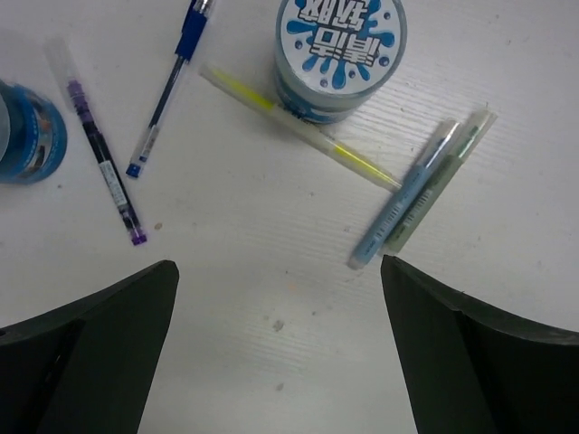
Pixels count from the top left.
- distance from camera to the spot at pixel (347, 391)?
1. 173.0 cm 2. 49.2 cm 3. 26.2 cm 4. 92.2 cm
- 3.
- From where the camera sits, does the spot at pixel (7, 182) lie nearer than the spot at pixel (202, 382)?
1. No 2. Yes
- 2.
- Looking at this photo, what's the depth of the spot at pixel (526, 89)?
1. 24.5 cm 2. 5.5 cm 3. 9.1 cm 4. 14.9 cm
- 1.
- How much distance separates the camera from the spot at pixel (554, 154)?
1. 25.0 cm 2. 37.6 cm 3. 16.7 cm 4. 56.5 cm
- 1.
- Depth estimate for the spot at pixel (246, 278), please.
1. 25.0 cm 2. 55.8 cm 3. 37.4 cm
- 1.
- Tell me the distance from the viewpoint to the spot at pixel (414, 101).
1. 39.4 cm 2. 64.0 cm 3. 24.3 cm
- 3.
